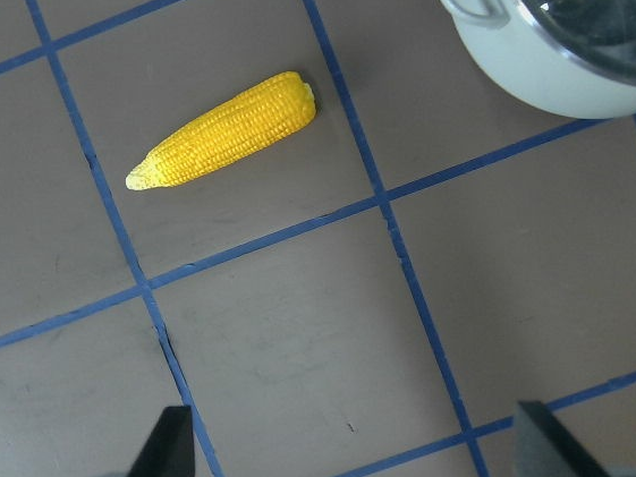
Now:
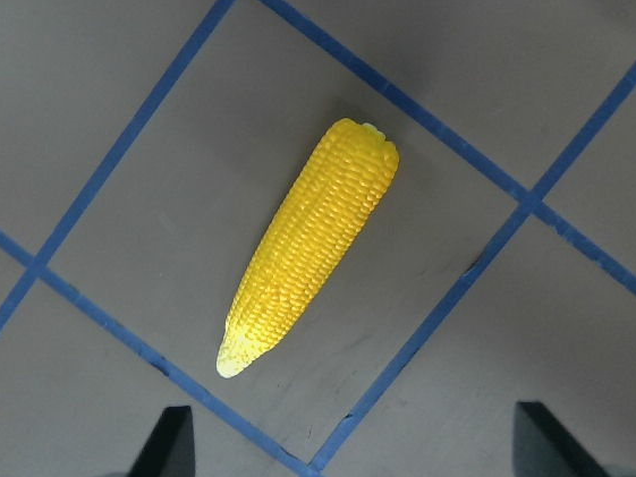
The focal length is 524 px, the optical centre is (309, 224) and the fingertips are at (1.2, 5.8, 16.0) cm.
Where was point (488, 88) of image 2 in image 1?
[397, 112]
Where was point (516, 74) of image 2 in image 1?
[419, 114]
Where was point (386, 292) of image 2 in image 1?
[261, 199]
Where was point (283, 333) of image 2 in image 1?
[180, 180]
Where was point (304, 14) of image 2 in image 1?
out of view
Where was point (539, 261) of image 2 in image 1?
[366, 237]
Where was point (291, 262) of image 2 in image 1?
[210, 136]
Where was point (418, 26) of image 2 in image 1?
[378, 48]
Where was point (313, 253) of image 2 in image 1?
[226, 138]
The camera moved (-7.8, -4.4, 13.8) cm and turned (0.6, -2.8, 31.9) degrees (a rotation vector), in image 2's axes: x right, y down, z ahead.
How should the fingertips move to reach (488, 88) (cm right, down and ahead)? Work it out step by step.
Same point in image 1: (397, 112)
Lens distortion: small
Without the rotation = (397, 112) rotated by (-0.6, 2.8, -31.9) degrees = (350, 80)
Shift in x = 350 - 488 = -138 px
Pixels from centre = 350 - 309 = 41 px
Depth = (focal length * move right - pixels from centre * move ahead) / shift = (524 * (-7.8) - 41 * 13.8) / (-138) = (-4087.2 - 565.8) / (-138) = -4653 / (-138) = 33.7 cm
Right of the camera = (x - centre x) * depth / focal length = (488 - 309) * 33.7 / 524 = 11.5 cm
Down from the camera = (y - centre y) * depth / focal length = (88 - 224) * 33.7 / 524 = -8.7 cm
From the fingertips = (right, down, depth) - fingertips = (11.5, -8.7, 33.7) - (1.2, 5.8, 16.0) = (10.3, -14.5, 17.7) cm
Between the fingers? no
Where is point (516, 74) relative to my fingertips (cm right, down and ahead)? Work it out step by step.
Same point in image 1: (419, 114)
Lens distortion: small
Without the rotation = (419, 114) rotated by (-0.6, 2.8, -31.9) degrees = (370, 70)
Shift in x = 370 - 516 = -146 px
Pixels from centre = 370 - 309 = 61 px
Depth = (focal length * move right - pixels from centre * move ahead) / shift = (524 * (-7.8) - 61 * 13.8) / (-146) = (-4087.2 - 841.8) / (-146) = -4929 / (-146) = 33.8 cm
Right of the camera = (x - centre x) * depth / focal length = (516 - 309) * 33.8 / 524 = 13.4 cm
Down from the camera = (y - centre y) * depth / focal length = (74 - 224) * 33.8 / 524 = -9.7 cm
From the fingertips = (right, down, depth) - fingertips = (13.4, -9.7, 33.8) - (1.2, 5.8, 16.0) = (12.2, -15.5, 17.8) cm
Between the fingers? no
